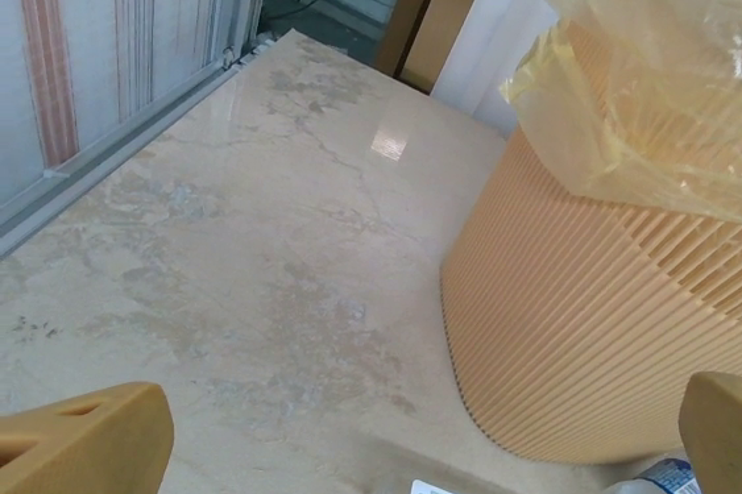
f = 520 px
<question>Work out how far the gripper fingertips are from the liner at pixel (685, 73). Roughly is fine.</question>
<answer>roughly 159 mm</answer>
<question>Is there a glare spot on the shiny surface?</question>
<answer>Yes, a small bright reflection</answer>
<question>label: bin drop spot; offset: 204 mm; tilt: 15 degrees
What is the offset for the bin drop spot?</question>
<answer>204 mm</answer>
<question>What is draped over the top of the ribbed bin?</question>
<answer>A translucent yellowish plastic bag</answer>
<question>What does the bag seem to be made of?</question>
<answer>Plastic</answer>
